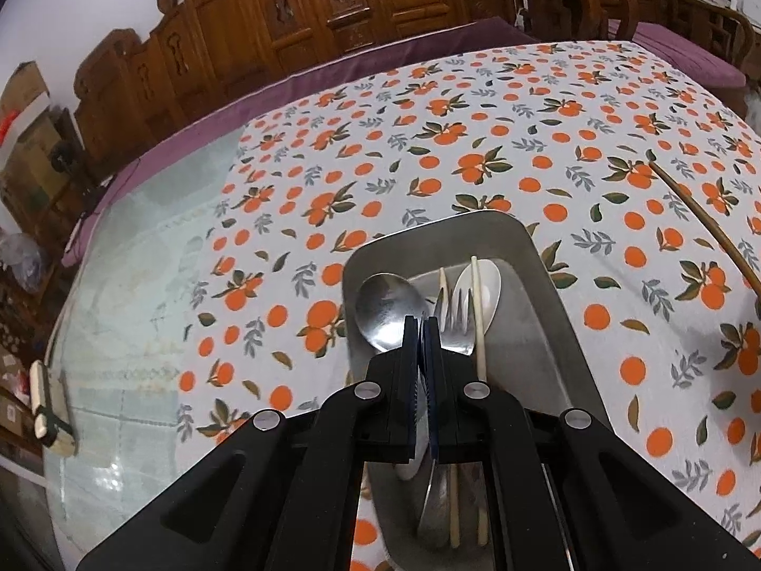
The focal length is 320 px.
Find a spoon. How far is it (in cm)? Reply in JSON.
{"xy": [388, 297], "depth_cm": 18.9}
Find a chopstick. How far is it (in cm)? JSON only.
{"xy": [475, 269], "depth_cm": 21.8}
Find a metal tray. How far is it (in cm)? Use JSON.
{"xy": [534, 357], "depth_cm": 19.8}
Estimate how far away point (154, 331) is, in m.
0.280
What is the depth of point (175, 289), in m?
0.312
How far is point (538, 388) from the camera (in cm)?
18.4
